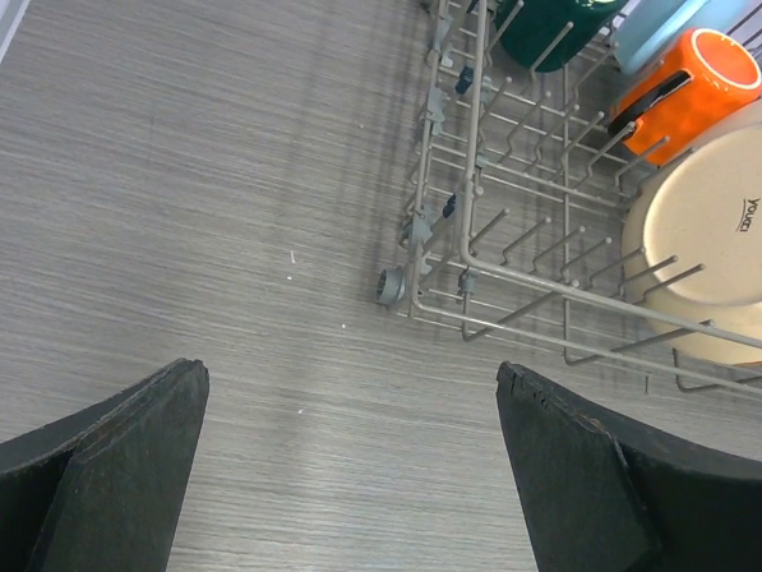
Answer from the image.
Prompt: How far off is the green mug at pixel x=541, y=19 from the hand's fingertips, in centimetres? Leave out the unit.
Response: 42

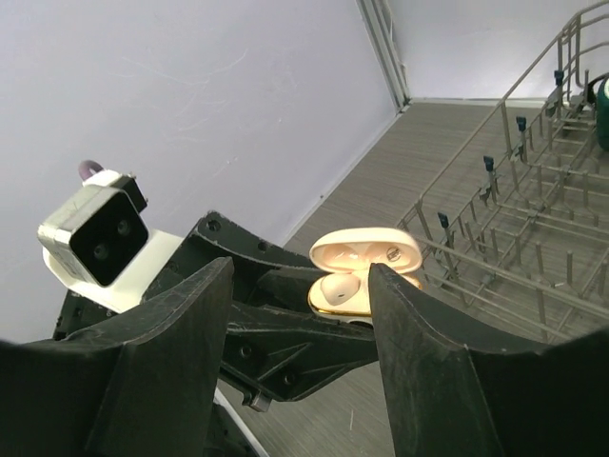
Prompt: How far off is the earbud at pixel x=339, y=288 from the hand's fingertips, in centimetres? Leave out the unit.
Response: 3

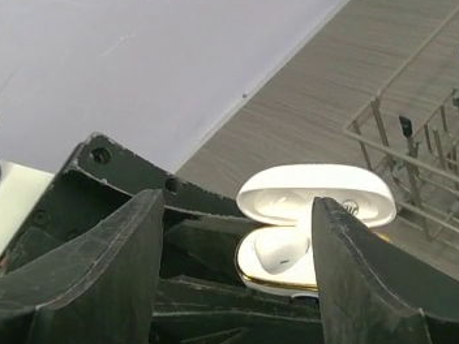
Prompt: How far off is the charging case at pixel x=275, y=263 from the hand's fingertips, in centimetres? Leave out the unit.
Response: 3

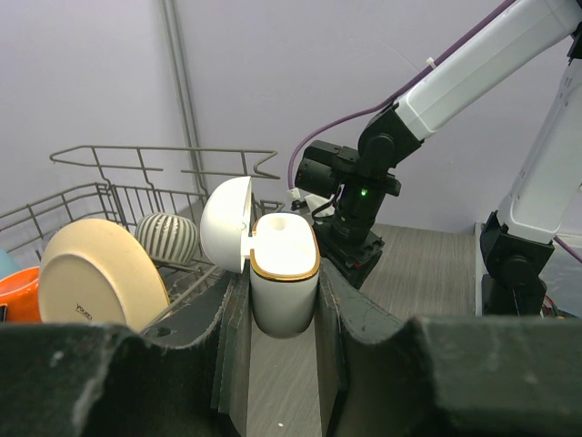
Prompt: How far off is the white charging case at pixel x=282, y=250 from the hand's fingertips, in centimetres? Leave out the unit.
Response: 3

